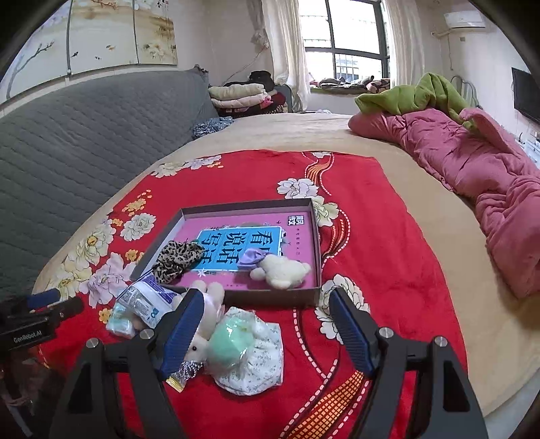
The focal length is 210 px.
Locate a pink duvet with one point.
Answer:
(473,176)

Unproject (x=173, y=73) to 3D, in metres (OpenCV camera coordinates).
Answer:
(-0.698, -1.198, 1.054)

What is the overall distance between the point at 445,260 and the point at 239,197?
0.473m

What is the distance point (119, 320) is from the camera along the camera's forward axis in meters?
0.230

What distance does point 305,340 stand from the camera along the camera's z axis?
22.0cm

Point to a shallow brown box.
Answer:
(312, 236)

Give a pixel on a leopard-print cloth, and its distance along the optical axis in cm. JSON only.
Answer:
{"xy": [177, 258], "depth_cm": 31.3}

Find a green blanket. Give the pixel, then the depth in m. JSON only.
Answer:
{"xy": [415, 95], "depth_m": 0.617}

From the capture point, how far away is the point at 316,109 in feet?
7.577

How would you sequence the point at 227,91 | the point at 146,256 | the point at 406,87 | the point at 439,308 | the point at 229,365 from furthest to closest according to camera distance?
1. the point at 227,91
2. the point at 406,87
3. the point at 146,256
4. the point at 439,308
5. the point at 229,365

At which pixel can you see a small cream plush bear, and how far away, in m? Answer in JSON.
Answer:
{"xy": [282, 268], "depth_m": 0.254}

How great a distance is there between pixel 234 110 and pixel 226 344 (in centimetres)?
194.0

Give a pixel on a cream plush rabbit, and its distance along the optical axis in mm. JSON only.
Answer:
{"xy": [206, 324], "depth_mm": 202}

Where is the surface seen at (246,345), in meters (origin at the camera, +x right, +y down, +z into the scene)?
(-0.020, 0.099, 0.169)

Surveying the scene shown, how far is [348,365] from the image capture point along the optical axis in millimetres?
183

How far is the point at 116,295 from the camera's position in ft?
0.926

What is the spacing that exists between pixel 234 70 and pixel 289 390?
9.585 ft

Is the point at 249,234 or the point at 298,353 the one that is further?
the point at 249,234

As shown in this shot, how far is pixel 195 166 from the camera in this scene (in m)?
0.677

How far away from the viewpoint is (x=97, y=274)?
1.108ft

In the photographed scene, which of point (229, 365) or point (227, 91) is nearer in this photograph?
point (229, 365)

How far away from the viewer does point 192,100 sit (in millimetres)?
1237

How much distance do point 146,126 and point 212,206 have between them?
0.814m
